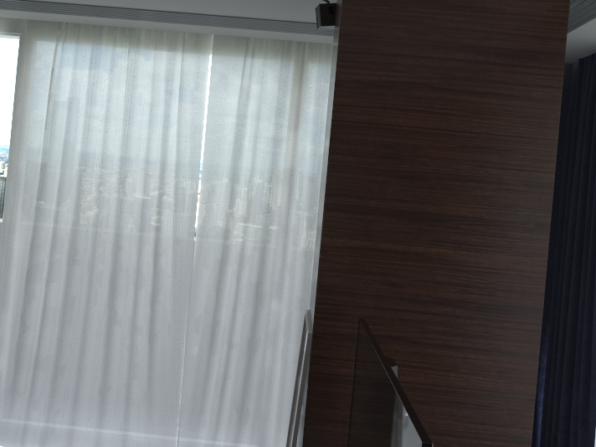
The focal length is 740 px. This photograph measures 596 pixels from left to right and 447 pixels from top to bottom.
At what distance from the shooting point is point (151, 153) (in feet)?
14.1

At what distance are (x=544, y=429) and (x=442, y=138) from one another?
2.36 metres

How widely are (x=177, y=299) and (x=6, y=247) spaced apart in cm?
111

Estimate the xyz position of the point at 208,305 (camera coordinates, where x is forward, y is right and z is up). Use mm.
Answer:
(4365, -526, -478)

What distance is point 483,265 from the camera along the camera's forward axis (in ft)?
8.68

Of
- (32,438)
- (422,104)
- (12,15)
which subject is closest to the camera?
(422,104)

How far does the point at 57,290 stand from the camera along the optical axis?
172 inches

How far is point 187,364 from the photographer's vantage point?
4.36 m

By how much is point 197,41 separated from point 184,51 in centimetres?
10

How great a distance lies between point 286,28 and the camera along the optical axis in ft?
12.7

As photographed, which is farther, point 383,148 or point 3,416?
point 3,416

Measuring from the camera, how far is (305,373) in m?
2.65

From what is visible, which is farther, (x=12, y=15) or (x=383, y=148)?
(x=12, y=15)

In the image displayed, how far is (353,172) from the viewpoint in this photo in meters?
2.63

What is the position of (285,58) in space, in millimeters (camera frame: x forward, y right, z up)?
(4244, -70, 960)

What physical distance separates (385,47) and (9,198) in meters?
2.79

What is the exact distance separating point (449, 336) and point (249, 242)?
1.89 meters

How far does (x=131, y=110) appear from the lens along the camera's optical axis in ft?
13.9

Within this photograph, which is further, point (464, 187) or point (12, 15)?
point (12, 15)

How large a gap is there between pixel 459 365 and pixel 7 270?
2.82 metres

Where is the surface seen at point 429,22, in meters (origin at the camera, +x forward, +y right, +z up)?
(2.60, 0.47, 0.71)

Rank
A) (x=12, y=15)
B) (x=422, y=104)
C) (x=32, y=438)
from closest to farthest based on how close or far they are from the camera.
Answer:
1. (x=422, y=104)
2. (x=12, y=15)
3. (x=32, y=438)

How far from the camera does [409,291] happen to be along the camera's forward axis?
104 inches
